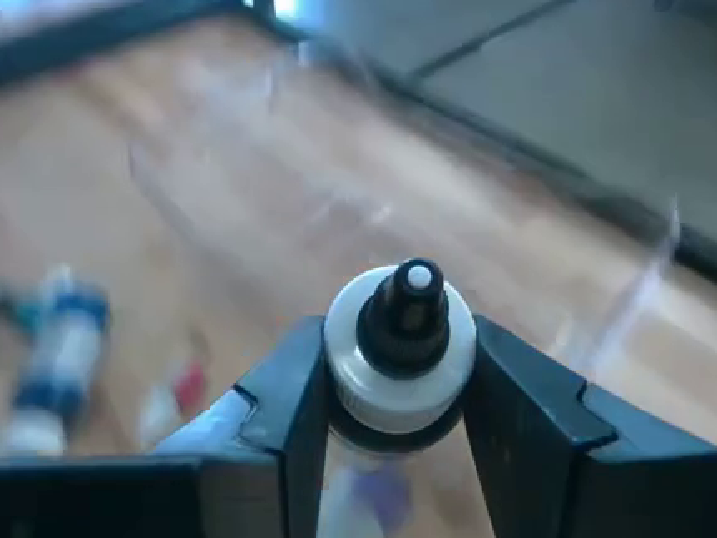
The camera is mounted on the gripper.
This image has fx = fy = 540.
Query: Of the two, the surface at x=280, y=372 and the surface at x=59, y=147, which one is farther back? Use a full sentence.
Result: Between the surface at x=59, y=147 and the surface at x=280, y=372, the one that lies farther from the camera is the surface at x=59, y=147.
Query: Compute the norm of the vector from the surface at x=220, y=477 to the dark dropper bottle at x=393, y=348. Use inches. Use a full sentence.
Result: The vector from the surface at x=220, y=477 to the dark dropper bottle at x=393, y=348 has a length of 2.0in.
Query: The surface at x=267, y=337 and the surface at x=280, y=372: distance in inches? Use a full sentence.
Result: Taking depth into account, the surface at x=267, y=337 and the surface at x=280, y=372 are 10.4in apart.
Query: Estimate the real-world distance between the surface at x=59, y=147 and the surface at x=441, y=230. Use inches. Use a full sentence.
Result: The distance from the surface at x=59, y=147 to the surface at x=441, y=230 is 13.2in.
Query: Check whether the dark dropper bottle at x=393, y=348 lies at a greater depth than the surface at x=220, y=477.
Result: Yes
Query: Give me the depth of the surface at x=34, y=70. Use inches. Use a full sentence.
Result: The surface at x=34, y=70 is at a depth of 20.8in.
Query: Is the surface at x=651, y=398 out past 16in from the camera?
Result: No
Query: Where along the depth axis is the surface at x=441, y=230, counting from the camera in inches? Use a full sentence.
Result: The distance from the camera to the surface at x=441, y=230 is 15.9in.
